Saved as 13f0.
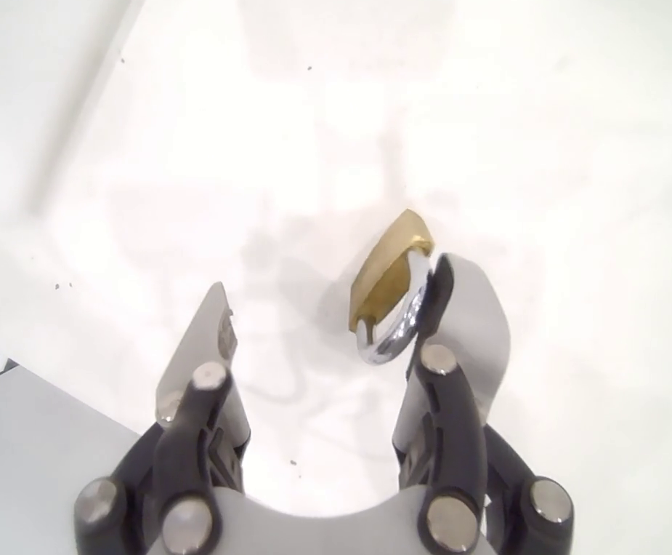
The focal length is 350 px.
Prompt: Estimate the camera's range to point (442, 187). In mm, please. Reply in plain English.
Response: The distance between the camera and point (442, 187) comes out to 139 millimetres.

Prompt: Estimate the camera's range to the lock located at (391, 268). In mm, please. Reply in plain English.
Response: The camera is separated from the lock located at (391, 268) by 119 millimetres.

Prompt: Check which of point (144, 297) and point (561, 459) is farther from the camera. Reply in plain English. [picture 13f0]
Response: Of the pair point (144, 297) and point (561, 459), the one farther out is point (561, 459).

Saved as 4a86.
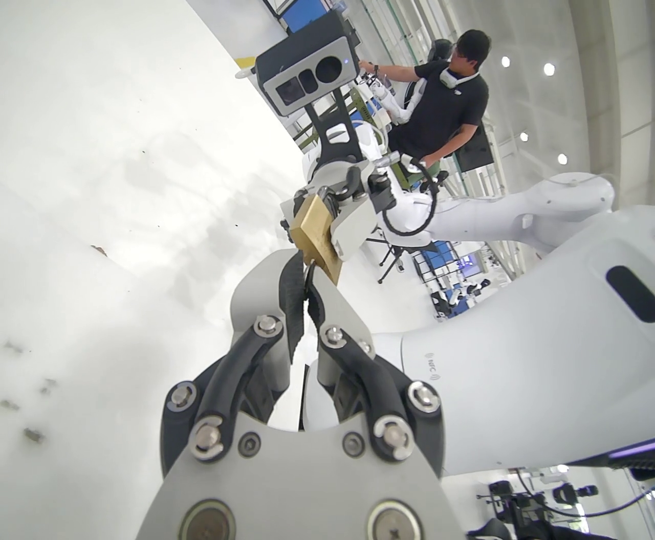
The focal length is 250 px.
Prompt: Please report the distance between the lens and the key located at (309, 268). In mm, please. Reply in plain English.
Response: The distance from the camera to the key located at (309, 268) is 129 millimetres.

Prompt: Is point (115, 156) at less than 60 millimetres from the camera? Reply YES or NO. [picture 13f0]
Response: NO

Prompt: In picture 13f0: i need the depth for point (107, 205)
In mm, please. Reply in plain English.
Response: The image puts point (107, 205) at a depth of 150 millimetres.

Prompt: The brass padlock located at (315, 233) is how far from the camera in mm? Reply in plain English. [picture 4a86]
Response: The brass padlock located at (315, 233) has a depth from the camera of 128 millimetres.

